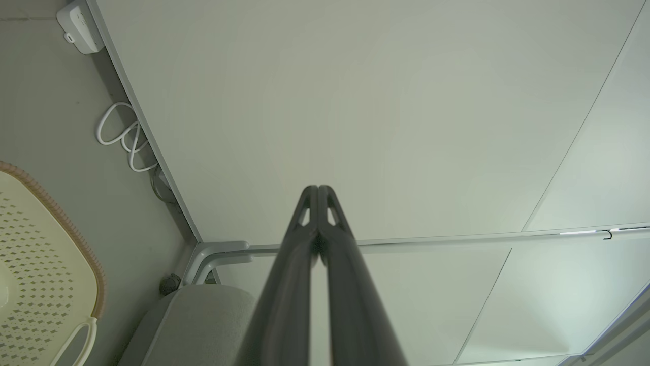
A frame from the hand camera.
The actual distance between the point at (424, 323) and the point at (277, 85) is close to 126.6 centimetres.
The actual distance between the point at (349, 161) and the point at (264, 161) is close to 24.0 centimetres.
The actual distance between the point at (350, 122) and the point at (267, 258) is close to 62.3 centimetres.
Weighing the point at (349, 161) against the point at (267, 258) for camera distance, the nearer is the point at (349, 161).
